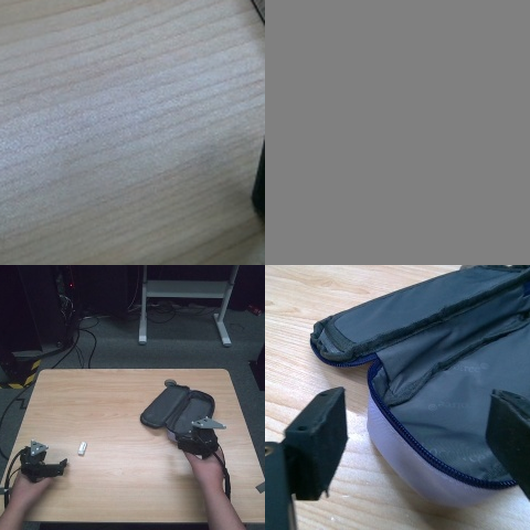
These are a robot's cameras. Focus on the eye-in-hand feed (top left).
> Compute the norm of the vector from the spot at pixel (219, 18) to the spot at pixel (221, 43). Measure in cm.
1.2 cm
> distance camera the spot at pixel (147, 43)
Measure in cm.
12.3 cm
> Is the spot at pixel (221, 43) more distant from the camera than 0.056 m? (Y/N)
Y
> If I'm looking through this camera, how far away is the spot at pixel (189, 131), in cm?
11.2 cm
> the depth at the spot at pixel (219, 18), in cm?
13.4 cm
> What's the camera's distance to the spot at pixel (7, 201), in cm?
9.1 cm
